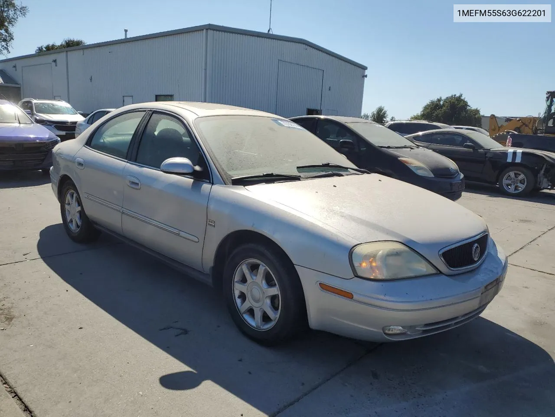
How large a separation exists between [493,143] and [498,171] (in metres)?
1.05

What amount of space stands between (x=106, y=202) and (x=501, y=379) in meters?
3.51

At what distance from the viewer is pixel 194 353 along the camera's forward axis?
2.78 metres

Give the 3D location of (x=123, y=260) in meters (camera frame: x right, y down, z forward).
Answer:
(-1.59, 0.54, 4.43)

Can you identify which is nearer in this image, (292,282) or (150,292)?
(292,282)

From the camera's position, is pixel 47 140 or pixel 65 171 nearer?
pixel 65 171

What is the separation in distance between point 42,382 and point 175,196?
4.95 ft

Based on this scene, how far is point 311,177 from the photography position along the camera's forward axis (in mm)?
3395

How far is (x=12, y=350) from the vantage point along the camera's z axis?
272cm

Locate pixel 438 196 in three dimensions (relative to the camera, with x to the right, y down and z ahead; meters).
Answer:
(1.34, -0.10, 3.55)

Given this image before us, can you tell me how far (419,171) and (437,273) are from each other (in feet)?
15.0

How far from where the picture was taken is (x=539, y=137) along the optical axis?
11.2 m

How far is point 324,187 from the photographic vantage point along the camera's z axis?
10.4 feet

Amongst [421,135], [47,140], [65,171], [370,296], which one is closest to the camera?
[370,296]

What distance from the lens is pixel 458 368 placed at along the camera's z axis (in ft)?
9.12

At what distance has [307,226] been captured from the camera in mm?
2578

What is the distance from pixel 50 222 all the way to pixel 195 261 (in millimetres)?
3347

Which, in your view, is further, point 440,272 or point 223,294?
point 223,294

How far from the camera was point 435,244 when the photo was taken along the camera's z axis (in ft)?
8.49

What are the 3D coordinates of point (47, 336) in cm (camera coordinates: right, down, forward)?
(-155, 87, 290)

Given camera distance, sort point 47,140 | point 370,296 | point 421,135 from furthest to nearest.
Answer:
1. point 421,135
2. point 47,140
3. point 370,296

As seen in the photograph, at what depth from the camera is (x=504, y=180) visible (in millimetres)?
10031

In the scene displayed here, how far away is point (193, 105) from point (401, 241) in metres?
2.41
